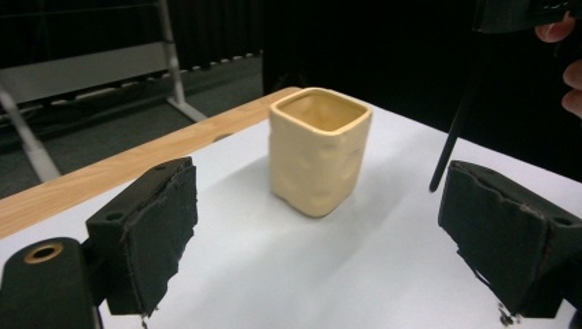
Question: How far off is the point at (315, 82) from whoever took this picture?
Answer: 138.3 cm

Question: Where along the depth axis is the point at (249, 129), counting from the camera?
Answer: 47.0 cm

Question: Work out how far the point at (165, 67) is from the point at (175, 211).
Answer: 184.9 cm

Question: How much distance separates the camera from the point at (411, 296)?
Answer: 25.9 cm

